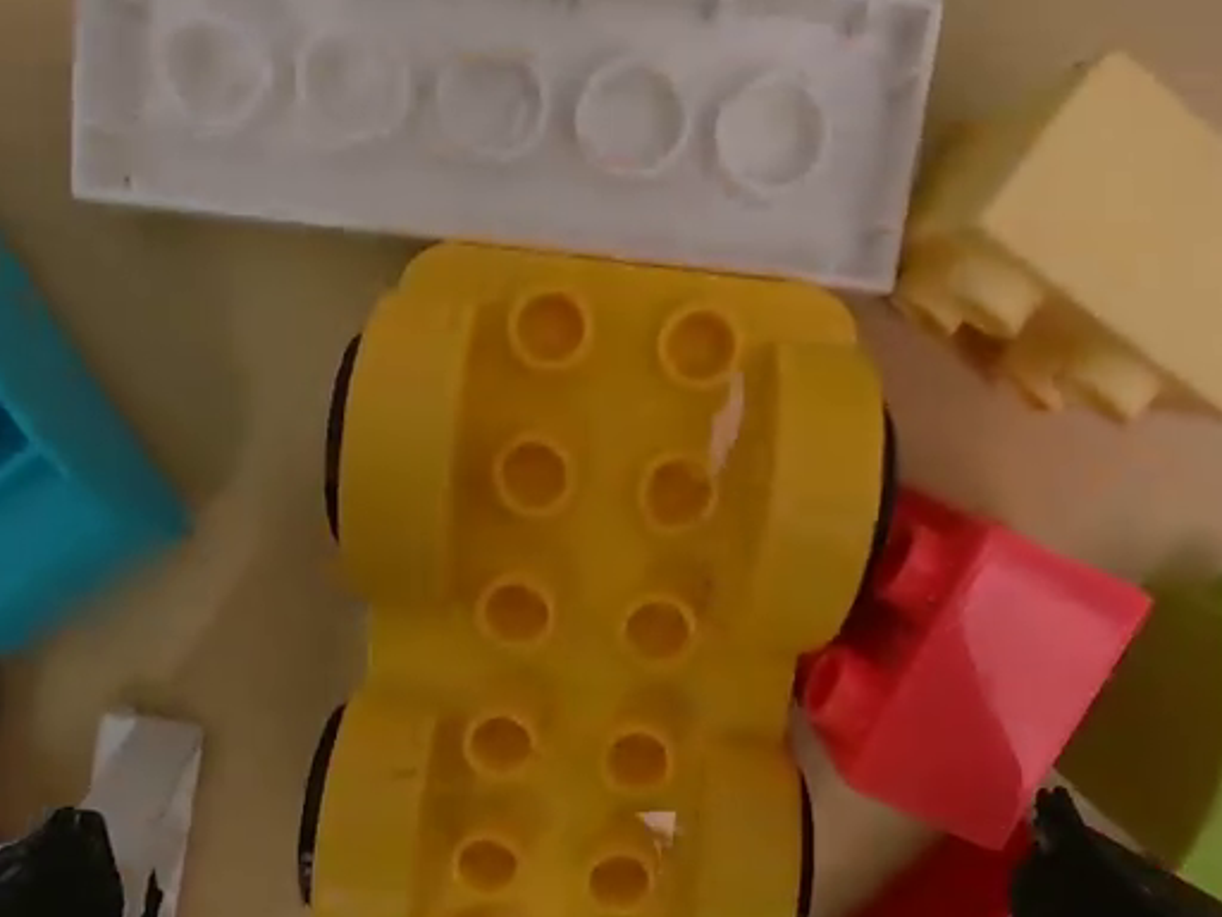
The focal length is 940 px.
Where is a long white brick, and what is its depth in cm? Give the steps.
Pixel: (488, 20)
Endpoints: (76, 48), (918, 145)
Span in the image = sqrt((918 - 76)^2 + (145 - 48)^2) = 848 px
True span: about 9.7 cm
Depth = focal length * true span / span in the image = 940 * 9.7 / 848 = 10.8 cm
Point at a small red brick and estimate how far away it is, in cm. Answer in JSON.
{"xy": [1001, 688], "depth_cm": 10.4}
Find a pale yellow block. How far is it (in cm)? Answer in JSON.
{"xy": [1144, 235], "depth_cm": 9.2}
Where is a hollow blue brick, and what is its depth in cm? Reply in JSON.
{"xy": [10, 462], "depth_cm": 10.7}
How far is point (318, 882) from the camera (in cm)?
11.2
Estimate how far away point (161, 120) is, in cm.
10.8
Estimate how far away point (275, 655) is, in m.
0.137
